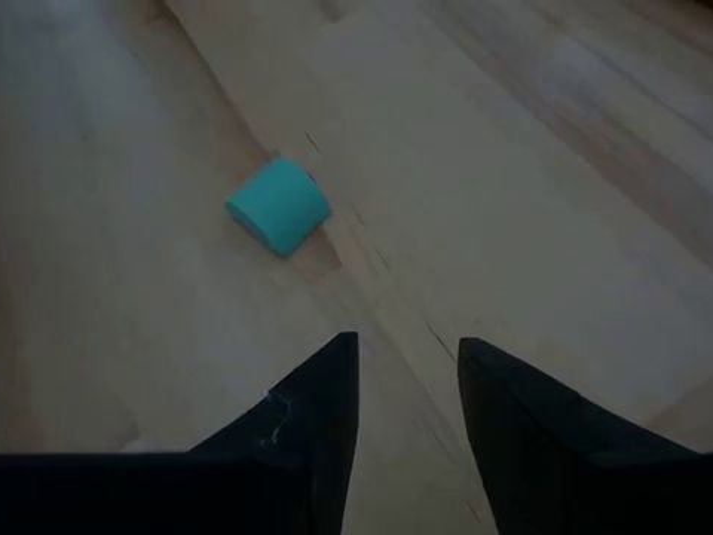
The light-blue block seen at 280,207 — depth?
8 inches
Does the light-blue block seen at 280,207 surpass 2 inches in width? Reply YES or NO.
NO
